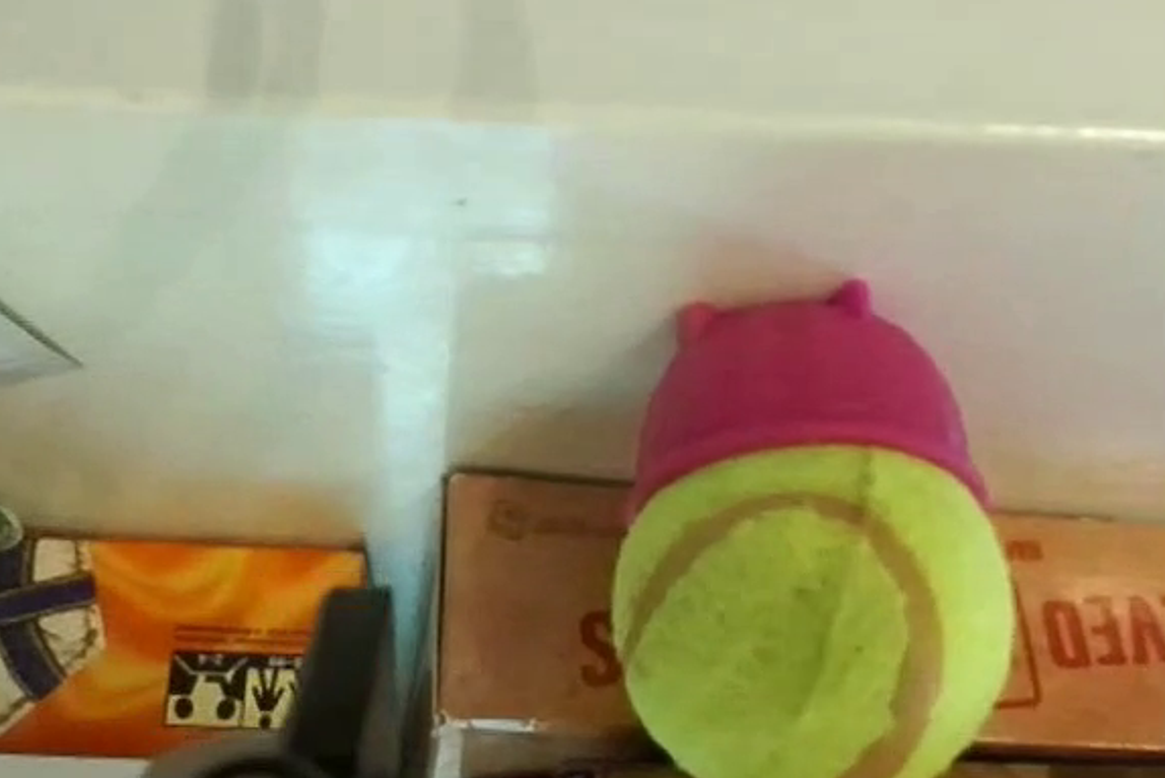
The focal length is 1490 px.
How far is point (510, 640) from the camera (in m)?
0.296
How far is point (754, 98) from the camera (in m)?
0.217
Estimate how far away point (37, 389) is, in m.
0.284
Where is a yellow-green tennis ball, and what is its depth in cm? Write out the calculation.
Pixel: (814, 626)
Edges: (619, 647), (1011, 612)
Apparent size = √((1011 - 619)² + (647 - 612)²) = 394 px
Physical size ≈ 6.1 cm
Distance = focal length · physical size / apparent size = 1490 · 6.1 / 394 = 23.1 cm
